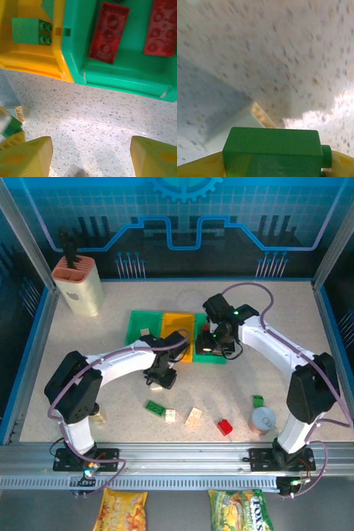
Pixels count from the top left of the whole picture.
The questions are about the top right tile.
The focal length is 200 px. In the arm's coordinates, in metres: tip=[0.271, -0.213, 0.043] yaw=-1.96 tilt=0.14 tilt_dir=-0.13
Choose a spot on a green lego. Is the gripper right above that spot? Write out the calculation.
Green lego: pixel (272, 171)
Going straight down, the gripper lands at: (277, 162)
Gap right in the picture ~ -0.002 m
Gap up in the picture ~ 0.007 m, after correcting for the viewing angle (in raw pixels, the point is below the landing spot)
Picture right, in the arm's axes = (cos(yaw), sin(yaw)) = (cos(-1.96), sin(-1.96)) = (-0.379, -0.925)
Picture up, in the arm's axes = (-sin(yaw), cos(yaw)) = (0.925, -0.379)
Move = gap right * picture right + gap up * picture up = -0.002 * (-0.379, -0.925) + 0.007 * (0.925, -0.379) = (0.007, -0.001) m
Goal = tip + move = (0.271, -0.213) + (0.007, -0.001) = (0.278, -0.214) m
Distance to move = sqrt(0.007**2 + (-0.001)**2) = 0.007 m
Lined up (within 0.02 m)? 0.007 < 0.02, so yes
